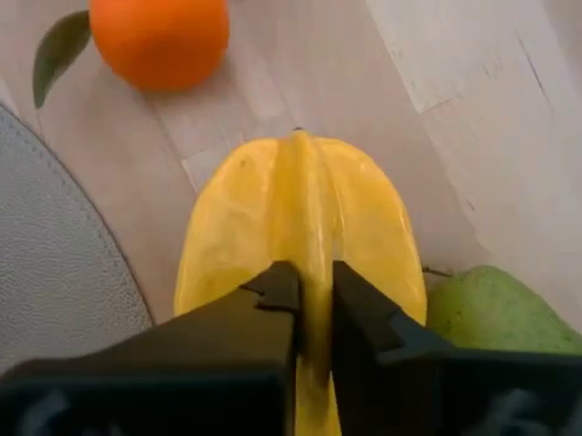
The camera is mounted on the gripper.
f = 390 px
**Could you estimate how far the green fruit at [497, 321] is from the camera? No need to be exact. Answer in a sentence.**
The camera is 5 inches from the green fruit at [497, 321].

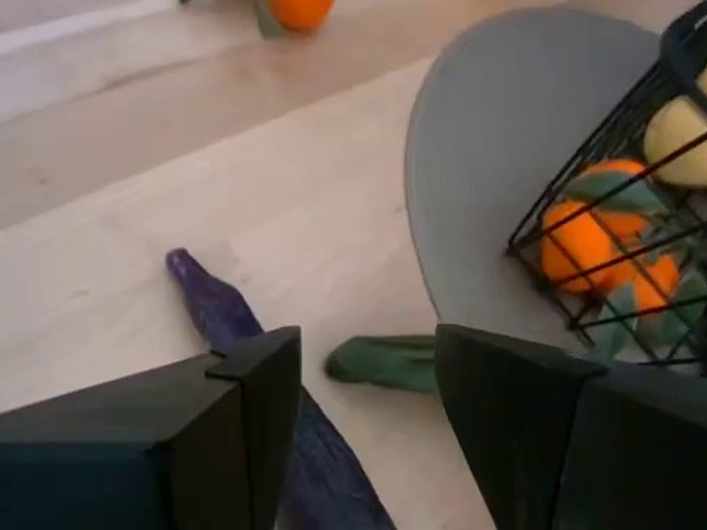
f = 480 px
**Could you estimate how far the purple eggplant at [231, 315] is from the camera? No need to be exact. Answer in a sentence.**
The camera is 8 inches from the purple eggplant at [231, 315].

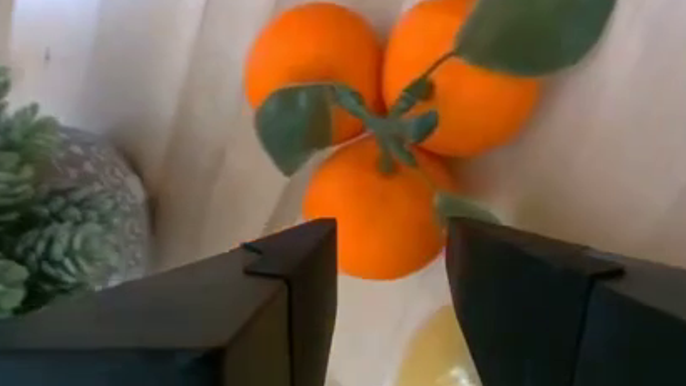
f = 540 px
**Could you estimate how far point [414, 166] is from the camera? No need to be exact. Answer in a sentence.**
The camera is 6 inches from point [414, 166].

